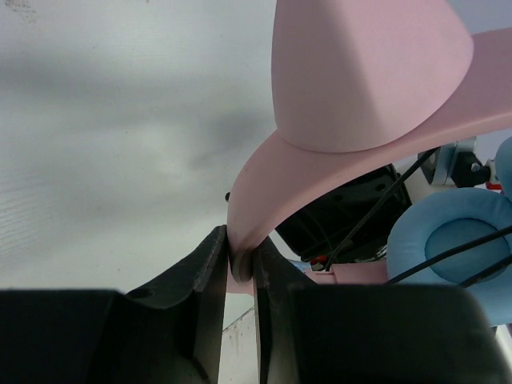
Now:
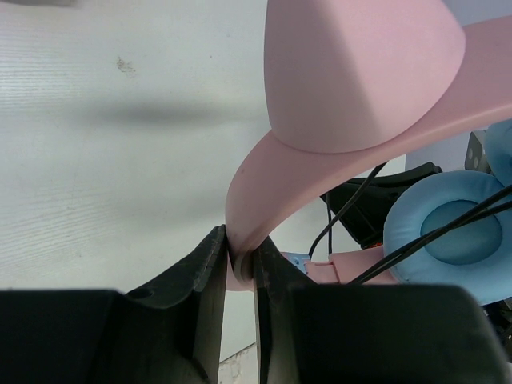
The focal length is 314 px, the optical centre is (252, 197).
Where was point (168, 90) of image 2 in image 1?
[90, 45]
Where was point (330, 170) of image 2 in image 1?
moved
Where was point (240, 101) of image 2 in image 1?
[188, 63]
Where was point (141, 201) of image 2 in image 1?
[63, 197]
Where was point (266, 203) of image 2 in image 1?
moved
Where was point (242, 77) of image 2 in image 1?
[189, 31]
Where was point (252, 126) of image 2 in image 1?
[203, 95]
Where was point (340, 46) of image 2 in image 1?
moved
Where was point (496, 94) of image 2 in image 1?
moved
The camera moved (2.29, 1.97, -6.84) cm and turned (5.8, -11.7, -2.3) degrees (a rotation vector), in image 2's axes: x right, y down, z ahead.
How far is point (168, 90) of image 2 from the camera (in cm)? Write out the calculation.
In image 1: (90, 45)
Lens distortion: small
Corrected for the turn = (90, 45) rotated by (-5.8, 11.7, 2.3) degrees = (174, 88)
Shift in x = 174 - 168 = 6 px, too small to triangulate
Estimated depth ~ 36.2 cm
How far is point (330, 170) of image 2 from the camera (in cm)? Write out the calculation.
In image 1: it moved, so can't triangulate
Estimated depth ~ 8.8 cm
